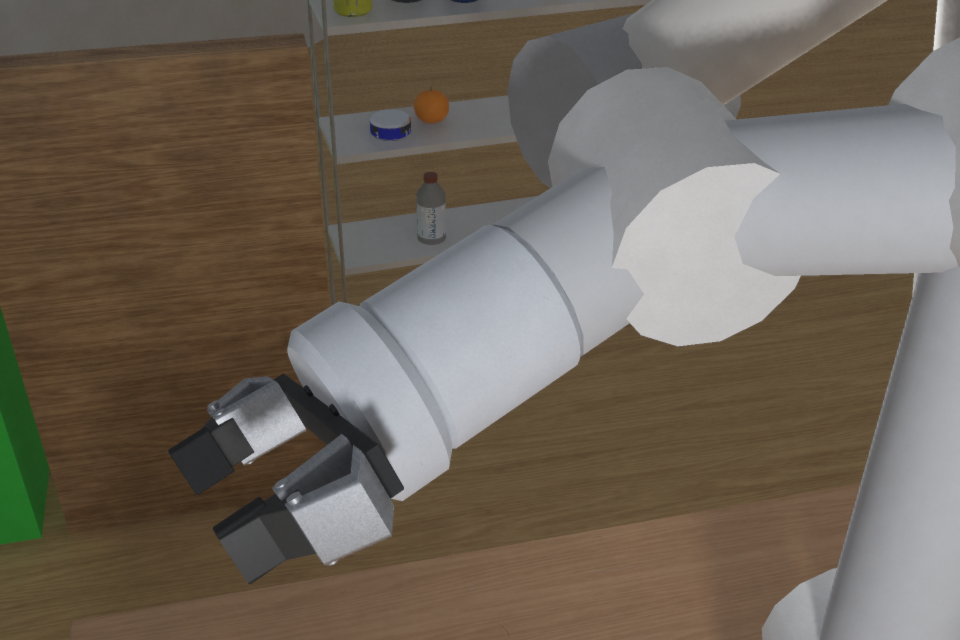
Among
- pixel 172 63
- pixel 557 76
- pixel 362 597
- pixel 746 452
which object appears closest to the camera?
pixel 557 76

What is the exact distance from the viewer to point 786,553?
2.793 ft

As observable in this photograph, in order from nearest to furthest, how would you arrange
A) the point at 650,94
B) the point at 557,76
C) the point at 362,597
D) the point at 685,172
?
the point at 685,172, the point at 650,94, the point at 557,76, the point at 362,597

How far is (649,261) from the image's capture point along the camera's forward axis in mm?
392

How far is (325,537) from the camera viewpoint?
314mm

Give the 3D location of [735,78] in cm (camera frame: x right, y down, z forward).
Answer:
(12.4, -11.8, 52.8)

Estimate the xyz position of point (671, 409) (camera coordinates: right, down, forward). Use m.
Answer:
(0.424, 0.198, 2.400)

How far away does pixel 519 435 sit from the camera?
7.627 ft

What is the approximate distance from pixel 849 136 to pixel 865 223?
0.031 metres

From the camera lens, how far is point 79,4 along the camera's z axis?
3.038 metres

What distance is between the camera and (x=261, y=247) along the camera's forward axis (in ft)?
5.959

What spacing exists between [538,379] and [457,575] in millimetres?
475

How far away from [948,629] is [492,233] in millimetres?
265

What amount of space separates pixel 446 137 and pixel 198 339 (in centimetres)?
68.6

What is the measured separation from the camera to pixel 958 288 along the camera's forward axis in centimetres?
37.6

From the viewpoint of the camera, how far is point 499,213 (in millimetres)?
2523

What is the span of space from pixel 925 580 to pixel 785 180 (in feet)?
0.608

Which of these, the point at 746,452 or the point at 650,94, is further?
the point at 746,452

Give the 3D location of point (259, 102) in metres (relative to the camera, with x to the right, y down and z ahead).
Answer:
(-0.340, -0.335, 1.669)

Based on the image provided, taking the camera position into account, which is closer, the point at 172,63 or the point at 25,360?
the point at 172,63

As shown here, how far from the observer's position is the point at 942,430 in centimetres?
40.5

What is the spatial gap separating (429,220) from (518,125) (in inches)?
70.52

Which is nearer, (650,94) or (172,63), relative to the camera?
(650,94)
